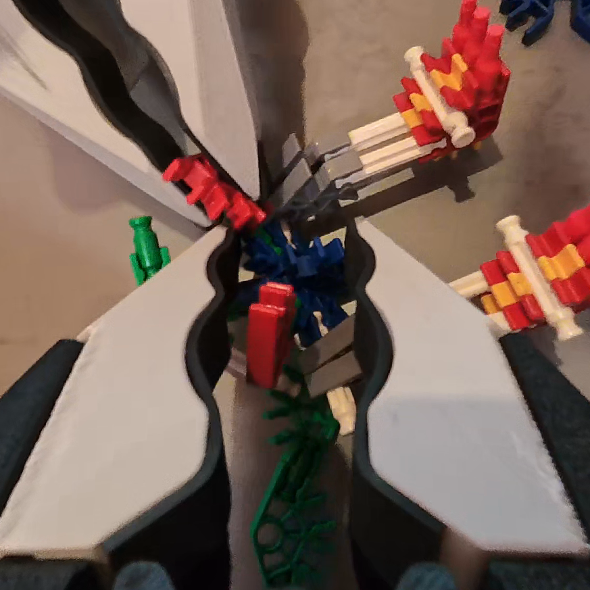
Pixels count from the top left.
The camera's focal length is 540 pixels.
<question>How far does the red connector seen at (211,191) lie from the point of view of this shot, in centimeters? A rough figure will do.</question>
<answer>Approximately 13cm</answer>
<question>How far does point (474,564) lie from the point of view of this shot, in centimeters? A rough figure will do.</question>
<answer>Approximately 6cm</answer>
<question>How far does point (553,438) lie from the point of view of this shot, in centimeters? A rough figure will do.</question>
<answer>Approximately 8cm</answer>
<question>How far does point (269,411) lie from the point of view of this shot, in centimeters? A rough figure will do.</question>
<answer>Approximately 16cm</answer>
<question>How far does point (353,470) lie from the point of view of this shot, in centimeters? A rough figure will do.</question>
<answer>Approximately 8cm</answer>
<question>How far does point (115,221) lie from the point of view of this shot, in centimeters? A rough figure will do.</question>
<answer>Approximately 19cm</answer>
